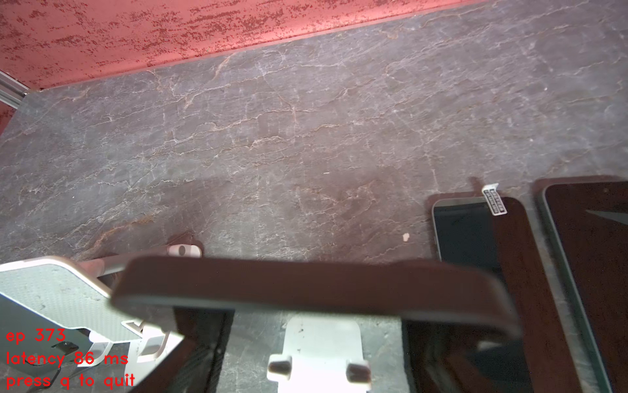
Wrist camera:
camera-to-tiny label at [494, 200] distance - 188 millimeters
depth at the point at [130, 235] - 261 millimeters
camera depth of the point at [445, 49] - 269 millimeters
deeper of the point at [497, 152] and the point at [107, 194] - The point at [107, 194]
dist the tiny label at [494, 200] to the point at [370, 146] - 118 millimeters
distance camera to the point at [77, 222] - 285 millimeters
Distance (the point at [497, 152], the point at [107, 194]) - 457 millimeters
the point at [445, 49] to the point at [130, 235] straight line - 432 millimeters
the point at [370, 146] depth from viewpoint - 241 millimeters
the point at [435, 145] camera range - 227 millimeters
